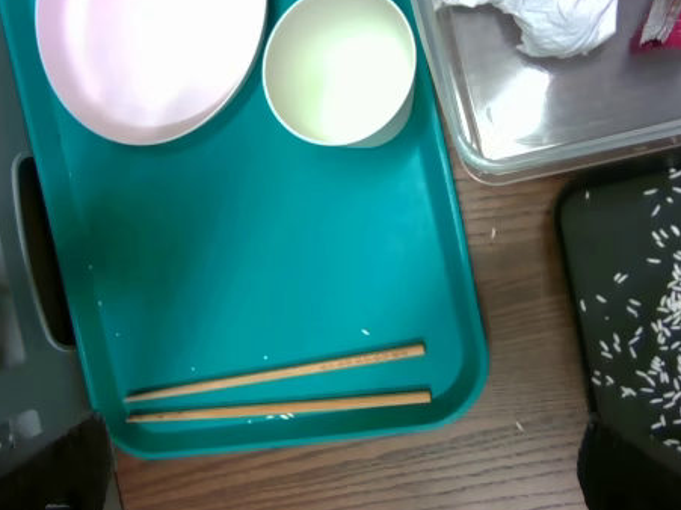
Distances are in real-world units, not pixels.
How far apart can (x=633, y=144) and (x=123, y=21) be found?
0.353 metres

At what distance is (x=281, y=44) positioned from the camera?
0.801 feet

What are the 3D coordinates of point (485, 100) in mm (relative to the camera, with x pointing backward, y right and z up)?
(-298, 88, 94)

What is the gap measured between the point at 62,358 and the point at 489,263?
12.82 inches

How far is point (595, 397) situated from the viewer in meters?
0.294

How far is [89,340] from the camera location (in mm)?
384

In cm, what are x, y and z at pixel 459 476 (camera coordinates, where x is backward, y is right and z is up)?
(-32.6, 8.0, -14.8)

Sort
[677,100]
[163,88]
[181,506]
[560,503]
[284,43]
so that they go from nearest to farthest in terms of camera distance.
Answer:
1. [284,43]
2. [677,100]
3. [560,503]
4. [163,88]
5. [181,506]

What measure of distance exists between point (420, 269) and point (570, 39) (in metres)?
0.154

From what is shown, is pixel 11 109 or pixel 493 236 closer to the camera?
pixel 493 236

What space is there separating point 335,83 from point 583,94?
5.86 inches

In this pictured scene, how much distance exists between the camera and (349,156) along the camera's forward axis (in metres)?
0.326

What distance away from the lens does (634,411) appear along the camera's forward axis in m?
0.289

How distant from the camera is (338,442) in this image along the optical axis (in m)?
0.348

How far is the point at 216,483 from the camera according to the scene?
0.380m

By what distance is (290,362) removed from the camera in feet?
1.144

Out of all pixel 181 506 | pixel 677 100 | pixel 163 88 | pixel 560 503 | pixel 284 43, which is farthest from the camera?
pixel 181 506

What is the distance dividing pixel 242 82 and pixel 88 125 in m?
0.121

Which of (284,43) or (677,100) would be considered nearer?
(284,43)

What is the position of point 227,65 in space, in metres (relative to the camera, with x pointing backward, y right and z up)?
(-0.339, -0.078, 0.131)

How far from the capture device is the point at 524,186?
0.299 meters

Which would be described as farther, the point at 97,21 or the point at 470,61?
the point at 97,21

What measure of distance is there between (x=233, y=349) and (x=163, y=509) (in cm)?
15.6
